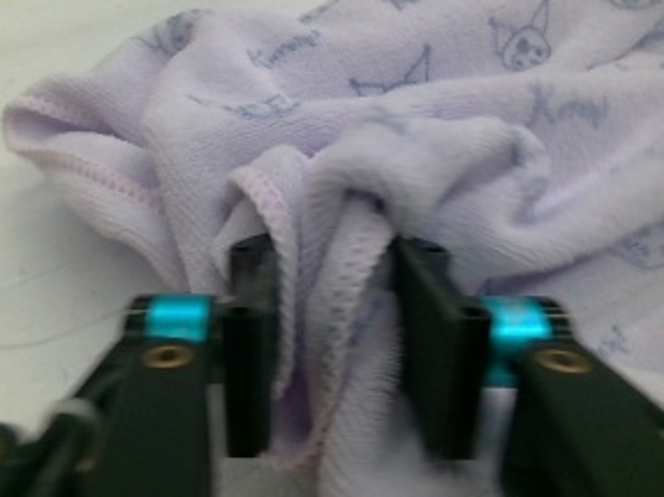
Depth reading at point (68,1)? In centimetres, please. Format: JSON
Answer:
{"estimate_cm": 25.8}
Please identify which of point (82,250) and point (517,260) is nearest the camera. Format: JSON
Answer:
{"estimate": "point (517,260)"}
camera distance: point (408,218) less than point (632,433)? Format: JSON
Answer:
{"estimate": false}
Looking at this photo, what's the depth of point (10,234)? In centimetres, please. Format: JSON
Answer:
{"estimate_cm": 15.2}
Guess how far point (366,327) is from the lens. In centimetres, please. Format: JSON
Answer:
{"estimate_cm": 9.6}
